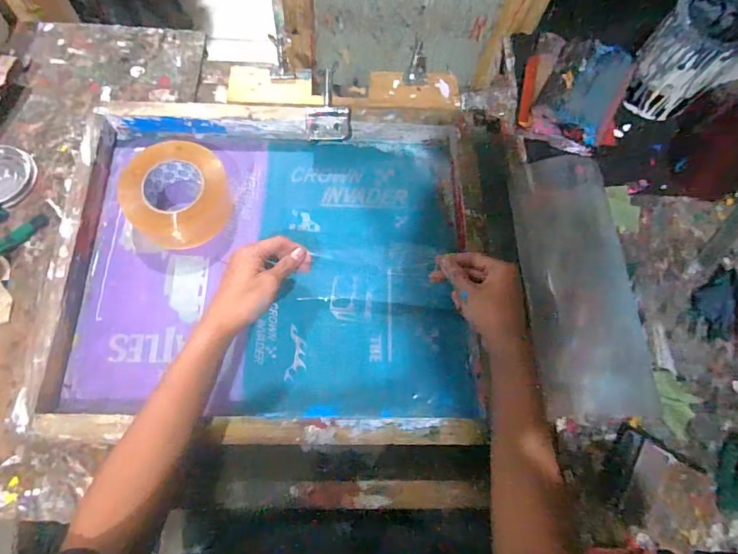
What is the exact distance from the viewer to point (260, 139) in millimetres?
631

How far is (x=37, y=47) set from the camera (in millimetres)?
636

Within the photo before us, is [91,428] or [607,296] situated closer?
[91,428]

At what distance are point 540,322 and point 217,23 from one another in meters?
1.570

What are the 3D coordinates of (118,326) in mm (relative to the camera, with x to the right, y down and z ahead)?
(-320, 63, 523)

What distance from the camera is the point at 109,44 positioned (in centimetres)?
65.1

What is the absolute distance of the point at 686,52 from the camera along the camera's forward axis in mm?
599

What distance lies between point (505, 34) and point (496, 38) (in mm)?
15

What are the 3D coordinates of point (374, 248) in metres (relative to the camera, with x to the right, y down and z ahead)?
(0.005, -0.038, 0.580)

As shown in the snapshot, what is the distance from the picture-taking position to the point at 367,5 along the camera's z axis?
0.657 m

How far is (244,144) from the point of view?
62.7 cm

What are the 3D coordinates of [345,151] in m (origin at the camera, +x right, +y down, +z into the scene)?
(-0.038, -0.184, 0.631)

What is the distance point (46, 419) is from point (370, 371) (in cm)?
36.6

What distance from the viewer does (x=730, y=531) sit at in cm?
50.2

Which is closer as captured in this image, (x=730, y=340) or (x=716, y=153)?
(x=730, y=340)

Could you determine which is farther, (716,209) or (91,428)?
(716,209)

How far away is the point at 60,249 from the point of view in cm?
50.6

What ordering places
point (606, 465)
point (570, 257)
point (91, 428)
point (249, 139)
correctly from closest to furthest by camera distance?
point (91, 428) → point (606, 465) → point (570, 257) → point (249, 139)

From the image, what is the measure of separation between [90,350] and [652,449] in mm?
665

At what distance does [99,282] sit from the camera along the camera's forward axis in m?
0.539

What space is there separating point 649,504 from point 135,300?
0.645 m

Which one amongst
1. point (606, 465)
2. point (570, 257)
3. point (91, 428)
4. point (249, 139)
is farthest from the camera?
point (249, 139)

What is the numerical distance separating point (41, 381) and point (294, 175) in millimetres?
403
